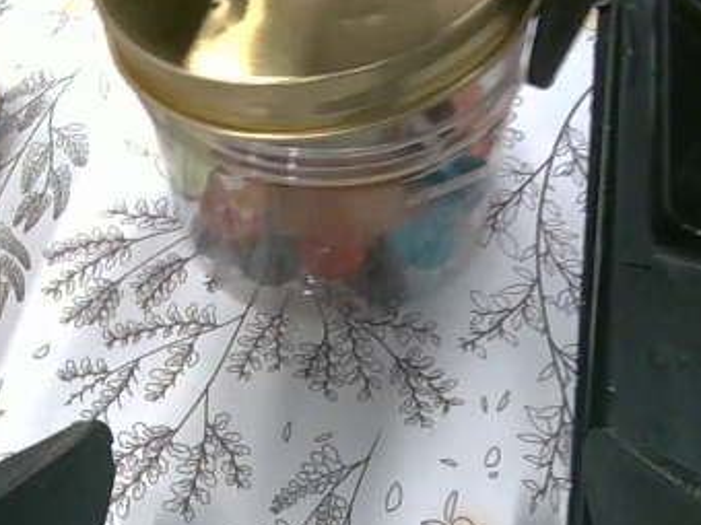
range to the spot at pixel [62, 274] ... 20 centimetres
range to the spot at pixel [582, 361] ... 19 centimetres
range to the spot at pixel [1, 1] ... 26 centimetres
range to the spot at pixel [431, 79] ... 14 centimetres
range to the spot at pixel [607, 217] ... 22 centimetres
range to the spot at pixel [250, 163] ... 15 centimetres
